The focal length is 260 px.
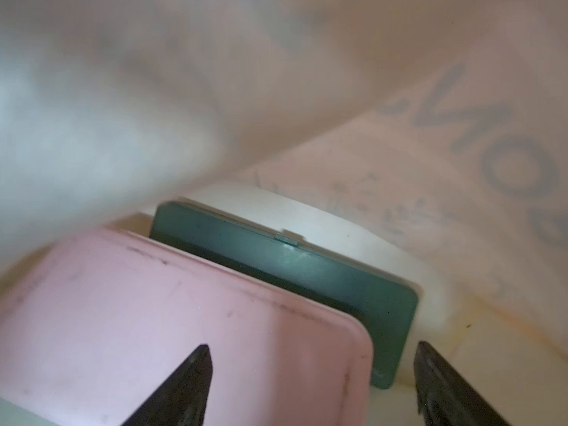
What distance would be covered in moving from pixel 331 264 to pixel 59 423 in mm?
158

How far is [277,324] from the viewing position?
5.72 inches

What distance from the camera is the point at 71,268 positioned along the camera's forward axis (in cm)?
15.8

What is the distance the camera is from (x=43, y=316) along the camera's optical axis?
14.8 centimetres

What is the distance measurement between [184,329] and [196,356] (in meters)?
0.061

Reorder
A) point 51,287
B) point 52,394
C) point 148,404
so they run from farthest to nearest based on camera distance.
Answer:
1. point 51,287
2. point 52,394
3. point 148,404

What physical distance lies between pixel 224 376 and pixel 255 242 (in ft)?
0.267

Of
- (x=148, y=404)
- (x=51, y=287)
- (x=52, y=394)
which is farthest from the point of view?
(x=51, y=287)

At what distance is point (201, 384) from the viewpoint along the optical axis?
89 mm

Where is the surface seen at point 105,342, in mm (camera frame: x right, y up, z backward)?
(-89, -61, -142)

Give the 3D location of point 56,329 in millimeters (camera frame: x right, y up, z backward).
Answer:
(-115, -55, -145)

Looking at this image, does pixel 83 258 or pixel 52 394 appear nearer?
pixel 52 394

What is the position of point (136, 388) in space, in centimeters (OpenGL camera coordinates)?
(-7.0, -7.9, -13.3)

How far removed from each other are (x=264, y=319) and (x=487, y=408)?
0.105m

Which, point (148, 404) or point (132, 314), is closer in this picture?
point (148, 404)

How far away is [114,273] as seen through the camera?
157 mm

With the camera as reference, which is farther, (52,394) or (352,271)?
(352,271)

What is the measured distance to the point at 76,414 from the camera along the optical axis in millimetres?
130

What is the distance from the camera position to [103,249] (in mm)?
163

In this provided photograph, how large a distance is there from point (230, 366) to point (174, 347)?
0.099 ft

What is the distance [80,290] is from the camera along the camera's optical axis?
6.02 inches

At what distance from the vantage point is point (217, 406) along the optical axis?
0.129m

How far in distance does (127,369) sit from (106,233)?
0.074 m
